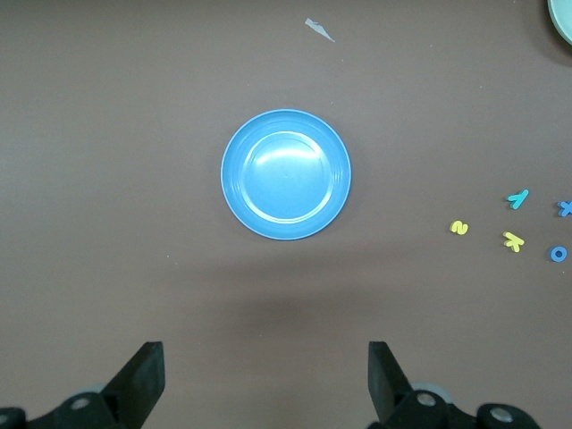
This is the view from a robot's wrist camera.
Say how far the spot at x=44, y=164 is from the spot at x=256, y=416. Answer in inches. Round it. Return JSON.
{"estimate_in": 22}
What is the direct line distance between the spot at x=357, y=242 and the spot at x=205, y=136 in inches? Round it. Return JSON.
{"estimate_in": 12}
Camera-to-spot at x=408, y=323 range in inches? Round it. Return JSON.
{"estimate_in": 22}
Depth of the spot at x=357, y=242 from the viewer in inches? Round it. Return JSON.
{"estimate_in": 22}
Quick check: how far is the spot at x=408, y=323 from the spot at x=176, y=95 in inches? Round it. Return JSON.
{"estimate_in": 21}
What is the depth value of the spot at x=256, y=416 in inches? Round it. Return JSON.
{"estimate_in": 23}
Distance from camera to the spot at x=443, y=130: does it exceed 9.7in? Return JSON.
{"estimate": true}
